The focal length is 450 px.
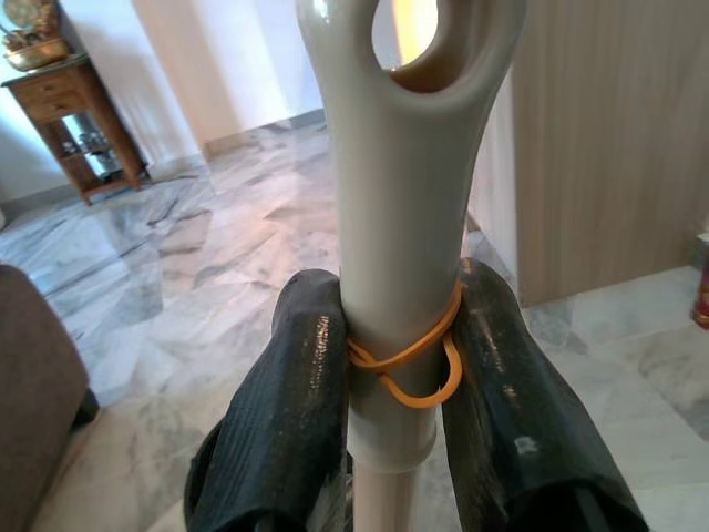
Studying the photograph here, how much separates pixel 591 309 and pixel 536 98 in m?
0.535

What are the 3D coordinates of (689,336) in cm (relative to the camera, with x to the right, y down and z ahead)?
(71.1, 15.5, 95.5)

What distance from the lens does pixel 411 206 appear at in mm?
64

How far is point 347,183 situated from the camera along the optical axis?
0.066 m

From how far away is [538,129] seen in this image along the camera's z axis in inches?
34.25

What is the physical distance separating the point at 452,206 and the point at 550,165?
0.945 m

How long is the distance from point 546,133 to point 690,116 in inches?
11.49

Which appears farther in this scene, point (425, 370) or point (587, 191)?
point (587, 191)

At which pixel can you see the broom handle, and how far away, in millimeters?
(404,222), 65 millimeters

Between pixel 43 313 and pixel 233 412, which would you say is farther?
pixel 43 313

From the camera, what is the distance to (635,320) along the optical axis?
102.4 cm

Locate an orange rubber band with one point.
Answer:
(404, 359)

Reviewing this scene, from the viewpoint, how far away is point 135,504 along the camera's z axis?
3.126ft

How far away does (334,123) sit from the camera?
0.207ft

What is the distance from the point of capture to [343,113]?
0.200 feet

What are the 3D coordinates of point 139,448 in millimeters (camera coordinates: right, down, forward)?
(-518, 442, 1077)

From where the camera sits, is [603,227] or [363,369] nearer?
[363,369]

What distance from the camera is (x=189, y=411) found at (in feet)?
3.719
